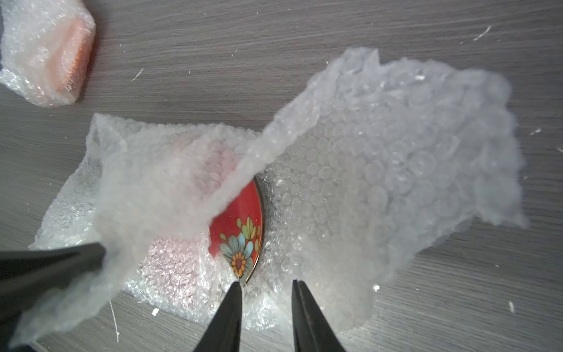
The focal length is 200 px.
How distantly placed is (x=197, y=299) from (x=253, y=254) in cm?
6.1

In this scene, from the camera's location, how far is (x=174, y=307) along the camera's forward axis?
0.564 ft

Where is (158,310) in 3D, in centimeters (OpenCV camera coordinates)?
(-13.5, 14.4, 22.7)

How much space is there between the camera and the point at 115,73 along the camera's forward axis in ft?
0.912

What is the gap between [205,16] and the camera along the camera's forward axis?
0.745 ft

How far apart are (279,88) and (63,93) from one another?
305 millimetres

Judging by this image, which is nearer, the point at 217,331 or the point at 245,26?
the point at 217,331

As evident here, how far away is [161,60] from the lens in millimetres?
248

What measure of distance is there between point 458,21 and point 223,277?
0.247 meters

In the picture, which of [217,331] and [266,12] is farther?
[266,12]

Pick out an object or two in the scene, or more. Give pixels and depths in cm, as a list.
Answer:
- plate [240, 222]: 15.1 cm

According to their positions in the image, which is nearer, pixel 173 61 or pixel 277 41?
pixel 277 41

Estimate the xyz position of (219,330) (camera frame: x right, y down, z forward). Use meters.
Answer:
(-0.019, 0.050, 0.068)

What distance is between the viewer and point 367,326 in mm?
153

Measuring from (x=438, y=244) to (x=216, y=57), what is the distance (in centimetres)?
25.9

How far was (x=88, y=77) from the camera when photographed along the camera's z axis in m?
0.298

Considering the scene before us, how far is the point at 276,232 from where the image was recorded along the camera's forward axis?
0.155 m

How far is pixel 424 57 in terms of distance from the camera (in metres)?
0.148
